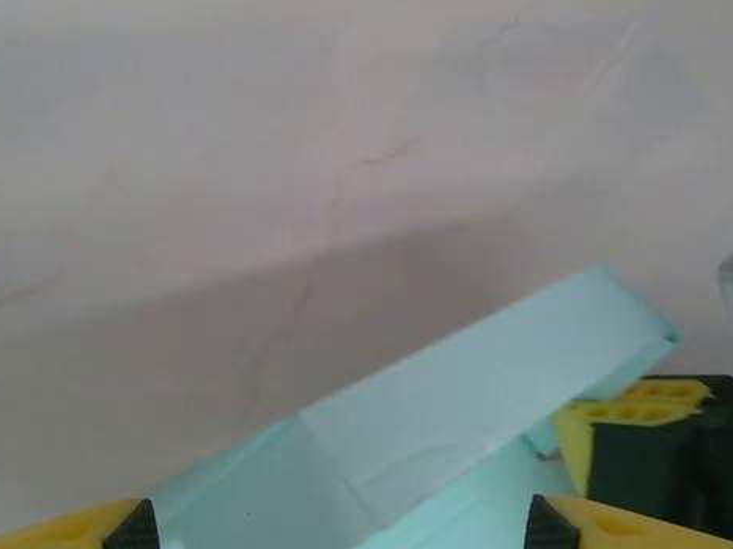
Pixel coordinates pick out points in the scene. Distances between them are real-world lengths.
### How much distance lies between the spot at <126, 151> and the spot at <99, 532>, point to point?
0.282 m

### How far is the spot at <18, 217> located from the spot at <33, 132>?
0.052 m

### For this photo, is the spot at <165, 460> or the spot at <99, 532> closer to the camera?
The spot at <99, 532>

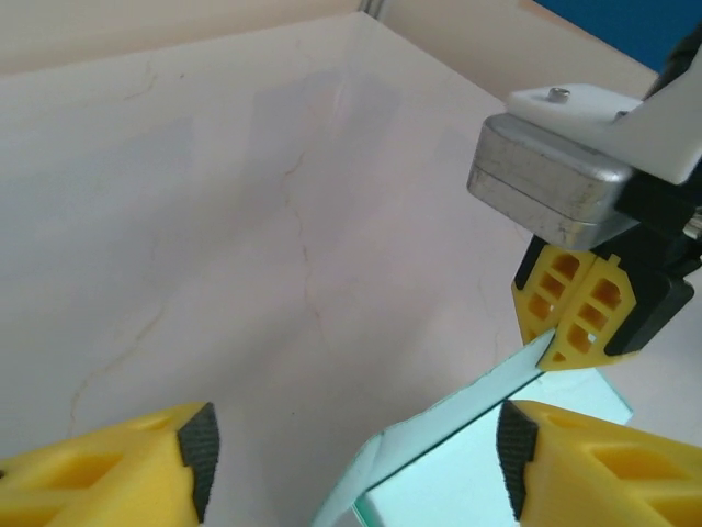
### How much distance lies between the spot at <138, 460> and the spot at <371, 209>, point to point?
0.370 m

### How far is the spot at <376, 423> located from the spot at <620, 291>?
0.179 m

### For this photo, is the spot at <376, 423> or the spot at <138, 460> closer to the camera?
The spot at <138, 460>

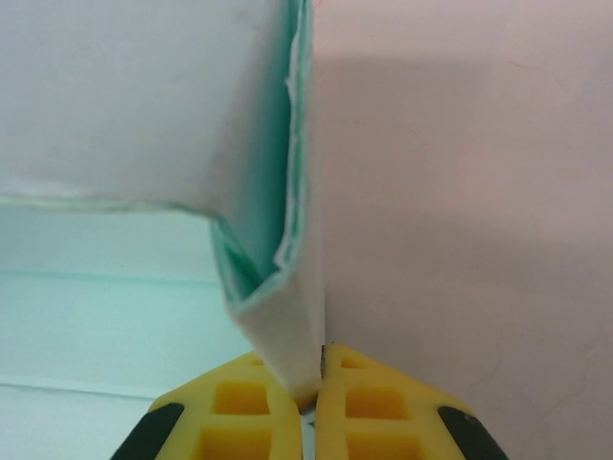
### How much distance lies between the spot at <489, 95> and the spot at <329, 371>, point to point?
0.127 m

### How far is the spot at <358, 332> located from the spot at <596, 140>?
0.109 m

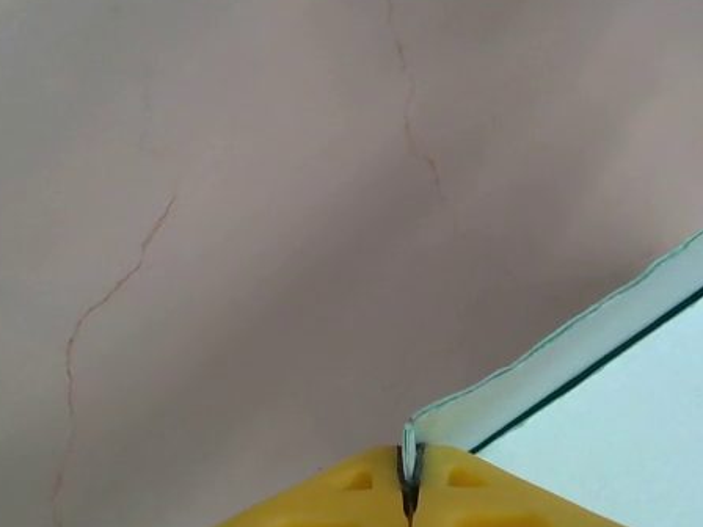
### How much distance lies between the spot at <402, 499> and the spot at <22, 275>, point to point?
0.221 m

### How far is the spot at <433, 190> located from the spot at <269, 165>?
0.070 m

